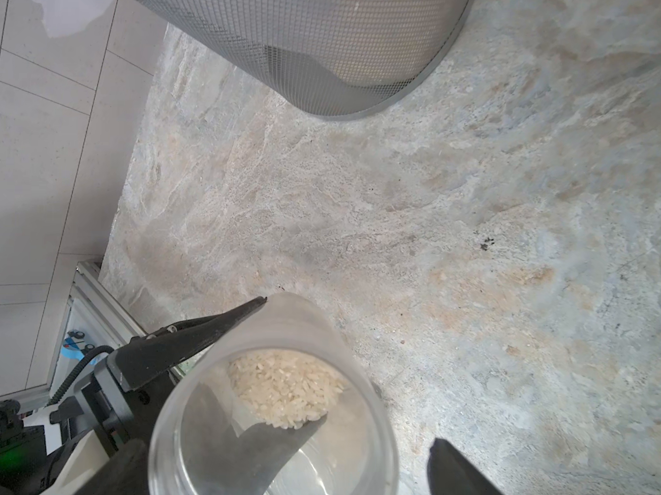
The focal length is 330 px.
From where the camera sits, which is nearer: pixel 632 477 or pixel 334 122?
pixel 632 477

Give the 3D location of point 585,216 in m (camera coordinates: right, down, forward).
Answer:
(0.192, -0.021, 0.289)

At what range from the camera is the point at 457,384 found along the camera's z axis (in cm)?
31.9

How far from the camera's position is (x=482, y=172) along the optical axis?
12.55 inches

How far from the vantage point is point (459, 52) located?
32.9 cm

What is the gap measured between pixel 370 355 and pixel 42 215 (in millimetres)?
580

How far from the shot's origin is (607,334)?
0.281 m

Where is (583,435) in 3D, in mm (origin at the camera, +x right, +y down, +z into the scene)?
(194, 137, 283)

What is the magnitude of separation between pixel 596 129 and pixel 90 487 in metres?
0.362

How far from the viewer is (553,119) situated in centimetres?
30.0

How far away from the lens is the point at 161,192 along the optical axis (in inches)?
19.55

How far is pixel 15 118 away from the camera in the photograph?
43.0 cm

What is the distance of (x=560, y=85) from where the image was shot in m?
0.299

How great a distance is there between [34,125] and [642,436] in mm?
761

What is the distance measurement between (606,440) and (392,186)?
9.98 inches

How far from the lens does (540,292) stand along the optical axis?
298mm

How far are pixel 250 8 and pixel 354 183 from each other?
0.199 metres

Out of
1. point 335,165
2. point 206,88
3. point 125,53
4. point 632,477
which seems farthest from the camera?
point 125,53

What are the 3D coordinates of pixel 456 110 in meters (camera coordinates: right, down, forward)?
(0.110, -0.115, 0.329)

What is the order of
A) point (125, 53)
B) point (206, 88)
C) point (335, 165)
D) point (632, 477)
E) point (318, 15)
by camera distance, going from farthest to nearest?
1. point (125, 53)
2. point (206, 88)
3. point (335, 165)
4. point (632, 477)
5. point (318, 15)

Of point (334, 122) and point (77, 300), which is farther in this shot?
point (77, 300)

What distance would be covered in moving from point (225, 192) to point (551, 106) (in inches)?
13.82

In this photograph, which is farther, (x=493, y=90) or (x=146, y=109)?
(x=146, y=109)
